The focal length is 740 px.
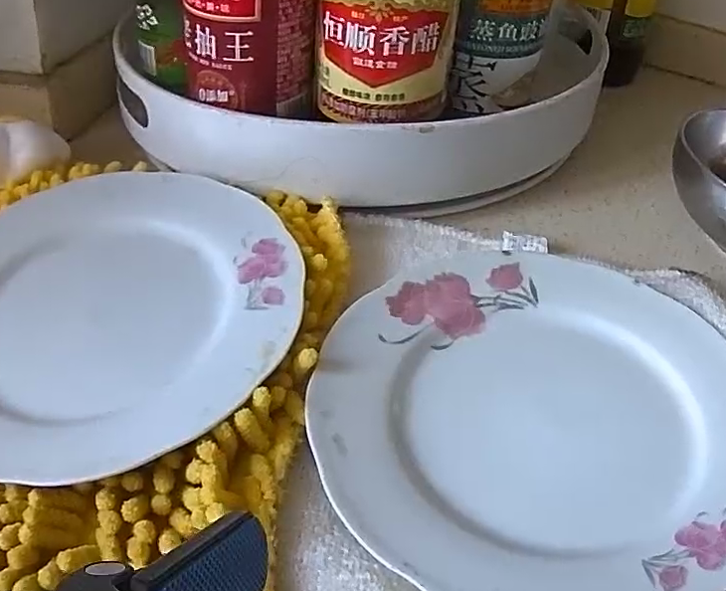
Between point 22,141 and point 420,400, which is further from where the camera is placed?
point 22,141

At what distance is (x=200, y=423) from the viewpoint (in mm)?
241

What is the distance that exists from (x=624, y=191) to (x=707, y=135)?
59mm

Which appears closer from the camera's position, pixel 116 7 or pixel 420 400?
pixel 420 400

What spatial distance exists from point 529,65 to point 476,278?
0.126m

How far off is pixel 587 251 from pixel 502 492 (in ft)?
0.515

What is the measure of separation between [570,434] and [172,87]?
271 millimetres

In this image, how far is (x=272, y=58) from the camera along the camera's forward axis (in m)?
0.324

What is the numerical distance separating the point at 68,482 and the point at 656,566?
19.4 cm

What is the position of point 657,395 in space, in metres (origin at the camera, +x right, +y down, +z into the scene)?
(0.117, 0.040, 0.279)

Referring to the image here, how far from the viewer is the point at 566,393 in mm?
281

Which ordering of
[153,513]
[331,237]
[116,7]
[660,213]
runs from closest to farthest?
1. [153,513]
2. [331,237]
3. [660,213]
4. [116,7]

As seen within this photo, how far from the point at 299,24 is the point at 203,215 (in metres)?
0.095

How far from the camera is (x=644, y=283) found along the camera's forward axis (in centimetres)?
33.0

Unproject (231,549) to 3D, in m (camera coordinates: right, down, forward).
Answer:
(-0.025, 0.045, 0.128)

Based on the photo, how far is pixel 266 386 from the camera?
265mm

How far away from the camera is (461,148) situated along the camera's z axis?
13.43 inches

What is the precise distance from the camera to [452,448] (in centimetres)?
26.1

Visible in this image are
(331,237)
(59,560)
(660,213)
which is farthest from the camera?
(660,213)

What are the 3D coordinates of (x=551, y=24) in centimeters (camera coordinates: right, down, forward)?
(9.2, -14.2, 36.0)

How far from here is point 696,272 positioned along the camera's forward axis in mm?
351

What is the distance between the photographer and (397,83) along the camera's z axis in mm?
324

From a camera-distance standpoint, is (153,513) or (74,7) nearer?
(153,513)
